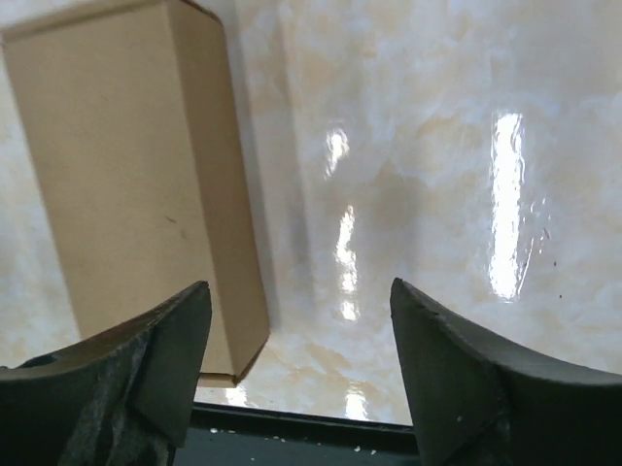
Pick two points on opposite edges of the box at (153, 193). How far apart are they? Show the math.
Actual size ≈ 10.1 cm
Edges: (47, 210), (244, 180)
Size in pixels = √((244 - 47)² + (210 - 180)²) = 199 px
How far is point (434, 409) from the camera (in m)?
0.100
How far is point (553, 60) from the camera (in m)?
0.169
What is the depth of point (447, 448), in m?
0.092
